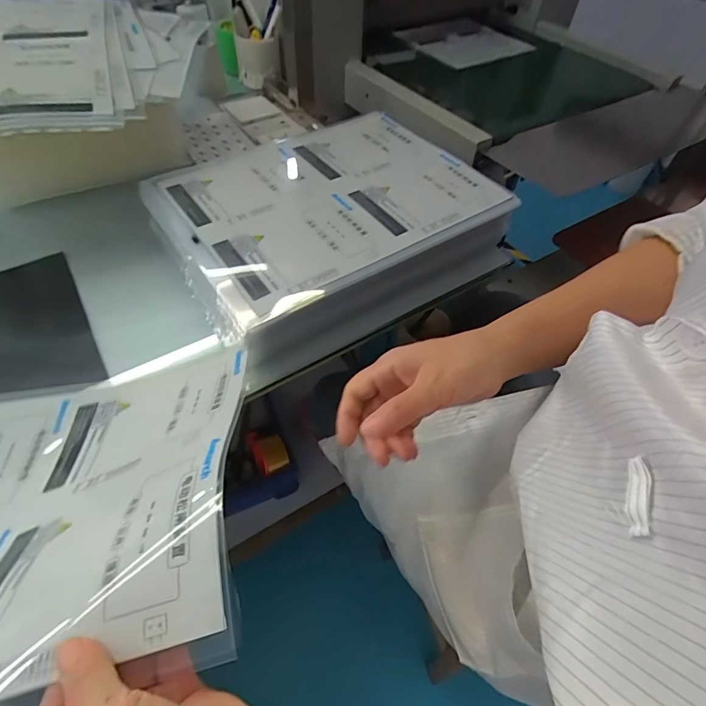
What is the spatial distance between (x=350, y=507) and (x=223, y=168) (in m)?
0.808

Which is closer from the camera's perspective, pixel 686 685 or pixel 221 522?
pixel 686 685

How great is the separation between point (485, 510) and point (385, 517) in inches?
5.68

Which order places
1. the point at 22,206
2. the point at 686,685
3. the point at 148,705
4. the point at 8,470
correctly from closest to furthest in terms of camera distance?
1. the point at 686,685
2. the point at 148,705
3. the point at 8,470
4. the point at 22,206

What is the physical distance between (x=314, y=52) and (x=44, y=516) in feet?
2.710

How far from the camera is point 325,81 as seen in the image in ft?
2.814

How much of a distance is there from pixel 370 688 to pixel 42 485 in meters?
0.892

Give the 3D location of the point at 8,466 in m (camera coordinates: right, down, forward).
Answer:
(-0.310, 0.102, 0.382)

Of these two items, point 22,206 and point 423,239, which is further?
point 22,206

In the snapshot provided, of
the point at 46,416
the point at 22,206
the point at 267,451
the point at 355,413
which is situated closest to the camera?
the point at 355,413

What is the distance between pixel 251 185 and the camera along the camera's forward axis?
545 mm

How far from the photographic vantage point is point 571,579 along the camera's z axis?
179 mm

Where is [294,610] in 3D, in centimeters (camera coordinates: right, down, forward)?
(-13.2, 58.0, 95.5)

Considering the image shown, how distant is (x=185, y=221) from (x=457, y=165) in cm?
37.2

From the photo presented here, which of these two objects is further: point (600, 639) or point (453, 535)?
point (453, 535)

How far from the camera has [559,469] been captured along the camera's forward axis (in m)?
0.244

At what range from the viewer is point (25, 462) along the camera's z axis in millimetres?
380

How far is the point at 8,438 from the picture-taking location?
400 millimetres

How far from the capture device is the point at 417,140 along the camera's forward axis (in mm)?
640

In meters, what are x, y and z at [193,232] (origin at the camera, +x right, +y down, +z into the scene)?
(-0.183, -0.138, 0.486)

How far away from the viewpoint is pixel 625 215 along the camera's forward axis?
121.5 centimetres

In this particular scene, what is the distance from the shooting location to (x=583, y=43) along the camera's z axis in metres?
1.209

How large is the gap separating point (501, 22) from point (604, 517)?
1504 millimetres
